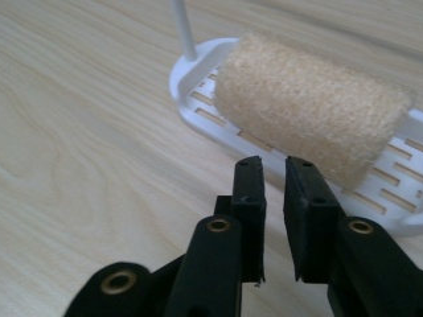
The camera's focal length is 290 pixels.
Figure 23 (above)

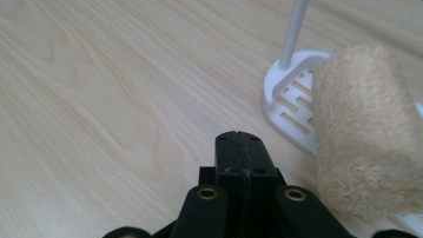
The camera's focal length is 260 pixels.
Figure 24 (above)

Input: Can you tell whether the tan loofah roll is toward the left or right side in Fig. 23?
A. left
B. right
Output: B
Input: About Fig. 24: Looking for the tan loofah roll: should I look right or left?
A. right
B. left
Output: A
